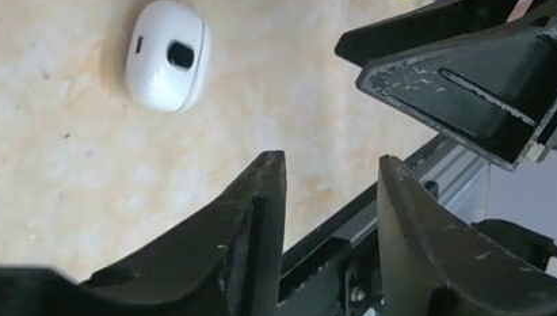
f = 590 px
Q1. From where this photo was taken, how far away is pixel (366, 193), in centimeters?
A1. 54.1 cm

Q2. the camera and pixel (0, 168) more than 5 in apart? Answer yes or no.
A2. yes

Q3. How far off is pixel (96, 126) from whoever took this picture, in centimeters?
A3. 28.9 cm

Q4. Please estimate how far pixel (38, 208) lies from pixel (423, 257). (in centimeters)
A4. 23.1 cm

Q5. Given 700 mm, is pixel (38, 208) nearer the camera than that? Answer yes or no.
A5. yes

